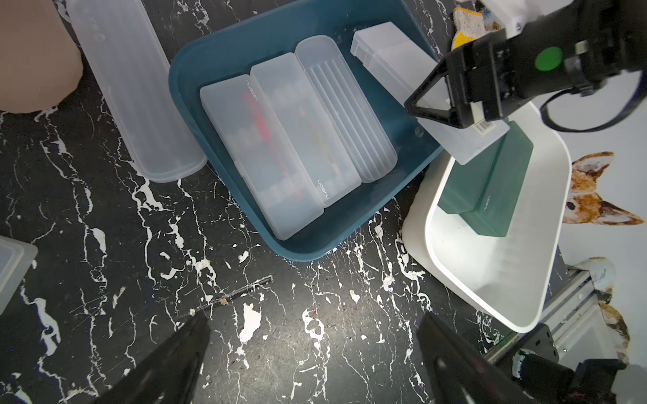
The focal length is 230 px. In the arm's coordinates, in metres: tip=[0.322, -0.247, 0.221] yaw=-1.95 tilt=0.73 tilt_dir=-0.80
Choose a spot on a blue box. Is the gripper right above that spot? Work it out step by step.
Blue box: pixel (353, 224)
Spot straight below the gripper: (259, 270)
Gap right in the image ≈ 0.090 m
Gap up in the image ≈ 0.050 m
Image right, in the arm's axes = (cos(yaw), sin(yaw)) = (cos(-1.95), sin(-1.95)) = (-0.370, -0.929)
Image up, in the arm's axes = (-sin(yaw), cos(yaw)) = (0.929, -0.370)
Move = gap right × image right + gap up × image up = 0.090 × (-0.370, -0.929) + 0.050 × (0.929, -0.370) = (0.013, -0.102) m
New position = tip + move = (0.322, -0.247) + (0.013, -0.102) = (0.335, -0.349) m
Length of the move = √(0.013² + (-0.102)²) = 0.103 m
Lined up (within 0.02 m)? 0.103 ≥ 0.02, so no
